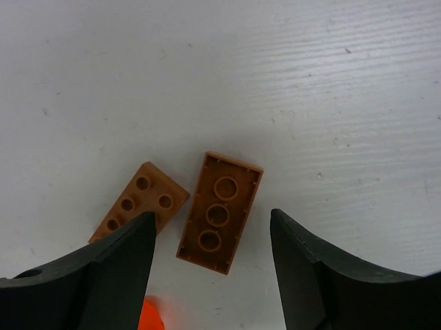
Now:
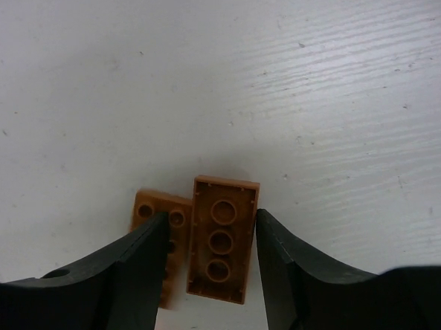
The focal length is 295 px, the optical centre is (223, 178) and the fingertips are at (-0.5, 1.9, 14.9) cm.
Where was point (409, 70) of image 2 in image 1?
out of view
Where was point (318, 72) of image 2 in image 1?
[361, 78]
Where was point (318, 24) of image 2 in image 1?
[366, 32]
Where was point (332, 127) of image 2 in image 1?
[367, 132]
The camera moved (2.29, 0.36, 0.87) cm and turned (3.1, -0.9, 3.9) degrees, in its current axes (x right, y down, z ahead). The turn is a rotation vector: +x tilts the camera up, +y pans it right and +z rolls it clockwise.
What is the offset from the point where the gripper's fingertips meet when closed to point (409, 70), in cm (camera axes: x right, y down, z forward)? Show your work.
Same point in image 1: out of view, so can't triangulate
Estimated depth ≈ 13.4 cm
Right of the camera ≈ 8.6 cm
Down from the camera ≈ -5.0 cm
From the fingertips = (right, down, depth) - fingertips = (8.6, -5.0, 13.4) - (-0.5, 1.9, 14.9) = (9.1, -6.9, -1.5) cm
Between the fingers? no
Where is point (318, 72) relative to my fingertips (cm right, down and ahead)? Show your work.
Same point in image 1: (361, 78)
Lens distortion: small
With the camera's turn undone = (361, 78) rotated by (-3.1, 0.9, -3.9) degrees = (358, 86)
Shift in x = 358 - 318 = 40 px
Pixels from centre = 358 - 223 = 135 px
Depth = (focal length · move right - pixels from centre · move ahead) / shift = (295 · 2.29 - 135 · 0.87) / 40 = (675.55 - 117.45) / 40 = 558.1 / 40 = 14.0 cm
Right of the camera = (x - centre x) · depth / focal length = (318 - 223) · 14.0 / 295 = 4.5 cm
Down from the camera = (y - centre y) · depth / focal length = (72 - 178) · 14.0 / 295 = -5.0 cm
From the fingertips = (right, down, depth) - fingertips = (4.5, -5.0, 14.0) - (-0.5, 1.9, 14.9) = (5.0, -6.9, -0.9) cm
Between the fingers? no
